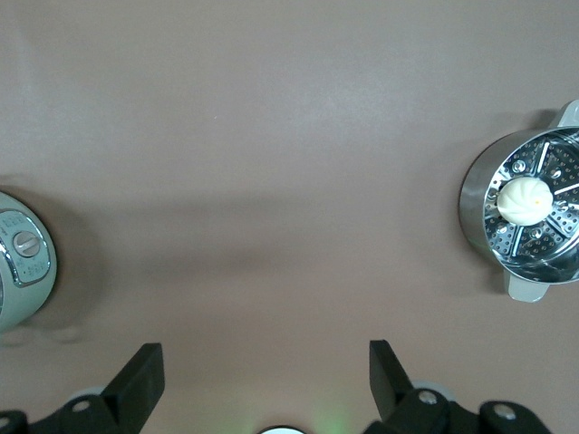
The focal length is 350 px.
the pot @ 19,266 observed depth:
0.513 meters
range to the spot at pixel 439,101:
0.551 meters
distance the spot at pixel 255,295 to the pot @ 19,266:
0.360 meters
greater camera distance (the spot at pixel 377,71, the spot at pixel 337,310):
the spot at pixel 337,310
